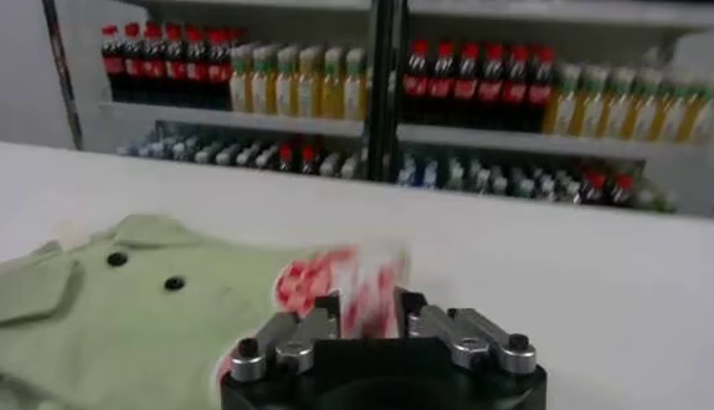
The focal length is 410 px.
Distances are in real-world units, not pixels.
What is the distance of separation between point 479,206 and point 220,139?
4.259 feet

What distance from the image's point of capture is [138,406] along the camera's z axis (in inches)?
9.33

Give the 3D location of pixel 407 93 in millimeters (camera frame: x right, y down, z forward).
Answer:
(155, -336, 1255)

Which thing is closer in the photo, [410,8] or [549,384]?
[549,384]

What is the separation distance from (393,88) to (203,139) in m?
0.802

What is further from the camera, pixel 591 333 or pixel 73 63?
pixel 73 63

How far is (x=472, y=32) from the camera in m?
1.423

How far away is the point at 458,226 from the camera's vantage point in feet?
1.553

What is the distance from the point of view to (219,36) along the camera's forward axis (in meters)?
1.307

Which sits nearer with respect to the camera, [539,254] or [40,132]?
[539,254]

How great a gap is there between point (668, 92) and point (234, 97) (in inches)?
50.84

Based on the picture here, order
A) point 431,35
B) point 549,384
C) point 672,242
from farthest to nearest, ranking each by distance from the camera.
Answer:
point 431,35 > point 672,242 > point 549,384

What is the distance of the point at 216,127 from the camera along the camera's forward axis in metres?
1.650

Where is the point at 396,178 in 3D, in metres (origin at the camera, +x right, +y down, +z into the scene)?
(0.131, -0.087, 1.355)

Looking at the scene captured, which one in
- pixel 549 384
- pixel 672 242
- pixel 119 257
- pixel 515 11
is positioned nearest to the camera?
pixel 549 384

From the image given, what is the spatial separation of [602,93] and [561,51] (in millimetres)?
337

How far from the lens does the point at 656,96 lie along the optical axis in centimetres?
116.3

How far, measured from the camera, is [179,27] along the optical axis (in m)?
1.349

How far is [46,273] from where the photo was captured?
34.8cm

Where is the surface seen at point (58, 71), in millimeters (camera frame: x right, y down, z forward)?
(-1475, -659, 2043)

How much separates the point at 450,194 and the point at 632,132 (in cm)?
95.6

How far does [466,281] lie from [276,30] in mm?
1384

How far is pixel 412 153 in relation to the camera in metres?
1.524
